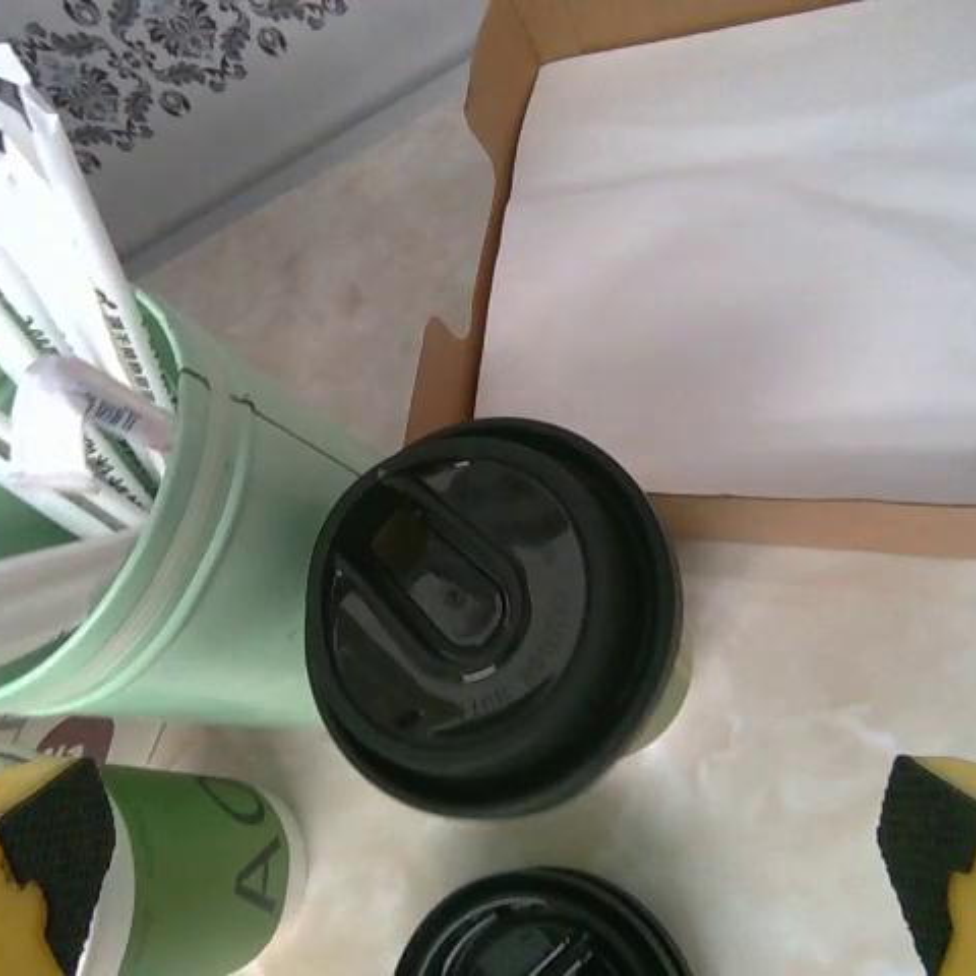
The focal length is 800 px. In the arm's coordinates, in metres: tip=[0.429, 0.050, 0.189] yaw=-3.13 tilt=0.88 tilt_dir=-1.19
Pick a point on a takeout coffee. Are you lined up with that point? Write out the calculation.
Takeout coffee: at (493, 611)
Spot straight below the gripper: (725, 792)
Error right in the picture ≈ -0.026 m
Error up in the picture ≈ 0.036 m
Picture right, in the arm's axes = (cos(yaw), sin(yaw)) = (cos(-3.13), sin(-3.13)) = (-1.000, -0.012)
Picture up, in the arm's axes = (-sin(yaw), cos(yaw)) = (0.012, -1.000)
Move = error right × picture right + error up × picture up = -0.026 × (-1.000, -0.012) + 0.036 × (0.012, -1.000) = (0.026, -0.036) m
Target = tip + move = (0.429, 0.050) + (0.026, -0.036) = (0.455, 0.014) m
Length of the move = √(0.026² + (-0.036)²) = 0.044 m
Lined up (within 0.02 m)? 0.044 ≥ 0.02, so no
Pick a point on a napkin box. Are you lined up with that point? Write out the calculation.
Napkin box: at (818, 245)
Spot straight below the gripper: (725, 792)
Error right in the picture ≈ 0.052 m
Error up in the picture ≈ 0.174 m
Picture right, in the arm's axes = (cos(yaw), sin(yaw)) = (cos(-3.13), sin(-3.13)) = (-1.000, -0.012)
Picture up, in the arm's axes = (-sin(yaw), cos(yaw)) = (0.012, -1.000)
Move = error right × picture right + error up × picture up = 0.052 × (-1.000, -0.012) + 0.174 × (0.012, -1.000) = (-0.050, -0.175) m
Target = tip + move = (0.429, 0.050) + (-0.050, -0.175) = (0.379, -0.125) m
Length of the move = √((-0.050)² + (-0.175)²) = 0.182 m
Lined up (within 0.02 m)? 0.182 ≥ 0.02, so no
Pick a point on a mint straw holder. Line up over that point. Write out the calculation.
Mint straw holder: at (147, 590)
Spot straight below the gripper: (725, 792)
Error right in the picture ≈ -0.091 m
Error up in the picture ≈ 0.040 m
Picture right, in the arm's axes = (cos(yaw), sin(yaw)) = (cos(-3.13), sin(-3.13)) = (-1.000, -0.012)
Picture up, in the arm's axes = (-sin(yaw), cos(yaw)) = (0.012, -1.000)
Move = error right × picture right + error up × picture up = -0.091 × (-1.000, -0.012) + 0.040 × (0.012, -1.000) = (0.091, -0.039) m
Target = tip + move = (0.429, 0.050) + (0.091, -0.039) = (0.520, 0.011) m
Length of the move = √(0.091² + (-0.039)²) = 0.099 m
Already lined up (within 0.02 m)? 0.099 ≥ 0.02, so no
